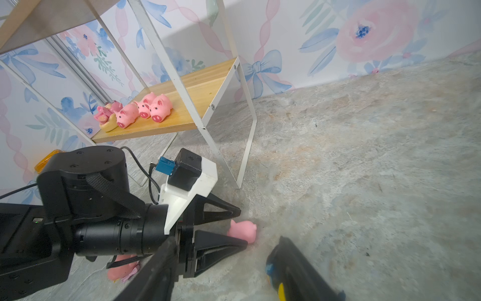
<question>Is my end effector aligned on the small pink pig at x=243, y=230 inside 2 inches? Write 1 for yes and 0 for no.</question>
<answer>0</answer>
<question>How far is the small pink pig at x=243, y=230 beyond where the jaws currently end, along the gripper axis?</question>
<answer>4 inches along the approach axis.</answer>
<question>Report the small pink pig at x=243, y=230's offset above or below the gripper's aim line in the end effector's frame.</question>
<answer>It's 5 inches down.</answer>
